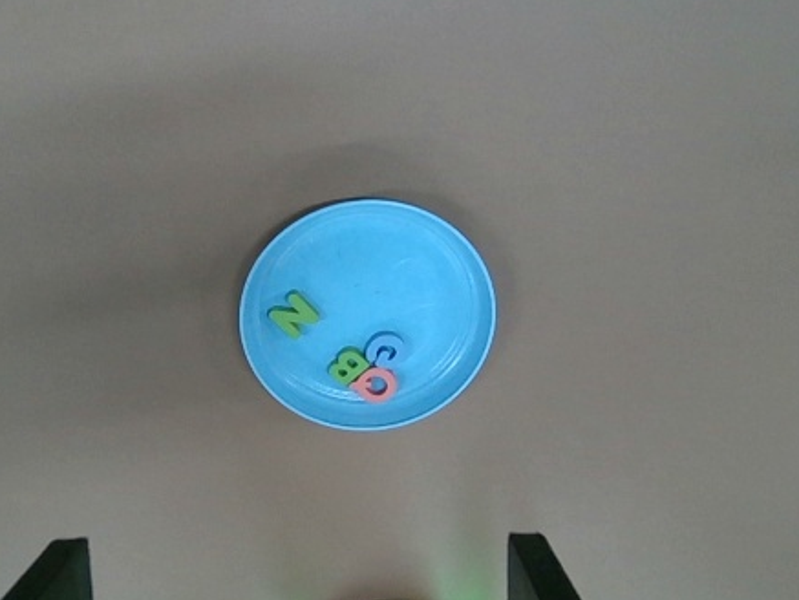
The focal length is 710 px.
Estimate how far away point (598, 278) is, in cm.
56.8
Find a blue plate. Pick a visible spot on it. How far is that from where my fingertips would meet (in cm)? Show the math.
Where the fingertips would meet: at (299, 547), depth ~ 16.4 cm
Blue plate: at (372, 267), depth ~ 55.5 cm
Ahead = object depth - fingertip depth = 55.5 - 16.4 = 39.1 cm
Right of the fingertips ~ 3.1 cm
Down from the fingertips ~ -7.7 cm
Straight-line distance = sqrt(ahead**2 + right**2 + down**2) = sqrt(39.1**2 + 3.1**2 + (-7.7)**2) = 40.0 cm
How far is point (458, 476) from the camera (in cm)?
64.1
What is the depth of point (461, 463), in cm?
63.6
